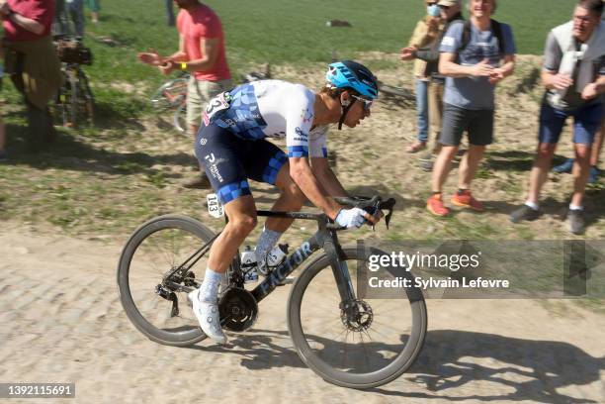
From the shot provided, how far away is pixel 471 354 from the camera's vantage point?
507 cm

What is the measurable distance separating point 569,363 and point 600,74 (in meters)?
3.22

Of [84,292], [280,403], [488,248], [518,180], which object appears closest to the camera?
[280,403]

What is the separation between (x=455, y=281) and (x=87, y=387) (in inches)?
138

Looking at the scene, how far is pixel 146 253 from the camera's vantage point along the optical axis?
5.18m

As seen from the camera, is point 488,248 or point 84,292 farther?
point 488,248

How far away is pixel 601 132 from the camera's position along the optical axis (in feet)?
26.0

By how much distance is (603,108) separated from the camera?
7172 mm

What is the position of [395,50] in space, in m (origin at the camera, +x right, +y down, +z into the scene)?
(2.07, -3.34, 15.71)

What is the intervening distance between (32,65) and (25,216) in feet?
7.25

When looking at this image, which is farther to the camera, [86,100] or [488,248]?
[86,100]

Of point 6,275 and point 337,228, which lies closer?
point 337,228

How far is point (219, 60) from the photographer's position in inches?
305

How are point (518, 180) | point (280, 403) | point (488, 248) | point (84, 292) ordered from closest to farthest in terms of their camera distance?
1. point (280, 403)
2. point (84, 292)
3. point (488, 248)
4. point (518, 180)

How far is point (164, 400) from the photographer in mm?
4281

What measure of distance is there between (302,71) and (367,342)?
885cm

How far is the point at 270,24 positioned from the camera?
65.2 ft

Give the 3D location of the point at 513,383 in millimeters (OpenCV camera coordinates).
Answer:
(1410, 1212, 4742)

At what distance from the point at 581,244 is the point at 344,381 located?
3817 millimetres

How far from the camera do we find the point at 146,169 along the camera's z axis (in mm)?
8703

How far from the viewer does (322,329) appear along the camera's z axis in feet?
16.6

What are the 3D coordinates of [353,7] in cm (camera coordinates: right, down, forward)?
(191, -730, 2667)

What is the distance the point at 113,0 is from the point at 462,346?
20917 millimetres
